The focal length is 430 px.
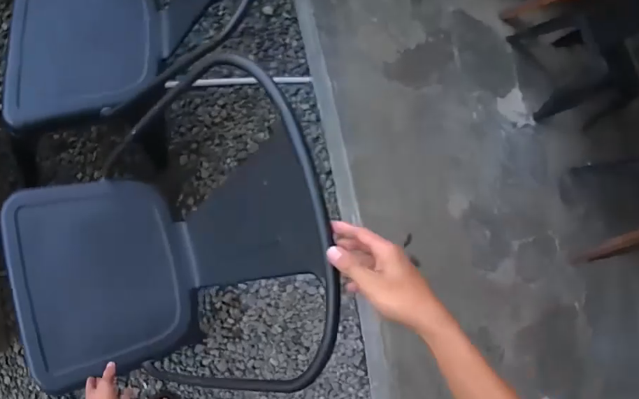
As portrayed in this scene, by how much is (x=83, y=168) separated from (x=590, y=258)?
1.880 meters

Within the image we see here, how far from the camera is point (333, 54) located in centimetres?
132.2

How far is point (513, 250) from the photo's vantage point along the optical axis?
1419 mm

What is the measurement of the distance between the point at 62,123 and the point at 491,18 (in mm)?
1670

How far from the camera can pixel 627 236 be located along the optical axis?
1392 millimetres

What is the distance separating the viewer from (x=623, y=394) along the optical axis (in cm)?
157.0

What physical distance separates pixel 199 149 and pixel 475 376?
1.086m

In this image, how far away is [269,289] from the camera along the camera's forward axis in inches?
49.37

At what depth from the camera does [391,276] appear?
415 mm

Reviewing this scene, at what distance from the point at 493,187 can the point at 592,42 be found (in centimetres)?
89.0

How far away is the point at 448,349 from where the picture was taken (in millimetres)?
378

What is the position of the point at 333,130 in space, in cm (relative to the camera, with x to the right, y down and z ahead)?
(4.5, -21.2, 131.7)

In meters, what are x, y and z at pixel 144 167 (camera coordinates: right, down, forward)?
(-0.525, -0.104, 1.224)

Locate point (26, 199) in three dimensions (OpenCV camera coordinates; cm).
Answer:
(-55.4, -1.5, 68.2)

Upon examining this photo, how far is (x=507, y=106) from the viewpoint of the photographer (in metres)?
1.584

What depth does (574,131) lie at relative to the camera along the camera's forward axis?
1.591m
